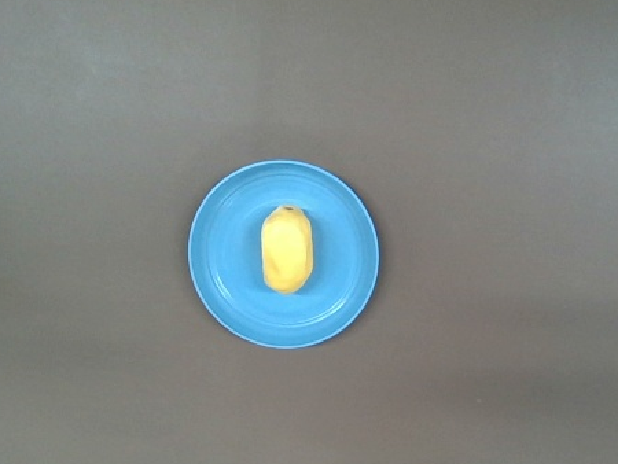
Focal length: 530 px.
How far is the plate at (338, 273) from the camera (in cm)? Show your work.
Physical size ≈ 19.9 cm
Edges: (188, 255), (379, 255)
Size in pixels = 379 - 188 = 191 px
Distance = focal length × physical size / size in pixels = 530 × 19.9 / 191 = 55.2 cm
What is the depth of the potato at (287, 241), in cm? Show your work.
Physical size ≈ 8.5 cm
Edges: (287, 206), (287, 293)
Size in pixels = 293 - 206 = 87 px
Distance = focal length × physical size / size in pixels = 530 × 8.5 / 87 = 51.8 cm
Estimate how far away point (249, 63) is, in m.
0.53
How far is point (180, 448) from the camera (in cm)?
63.8
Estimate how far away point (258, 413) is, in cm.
62.4
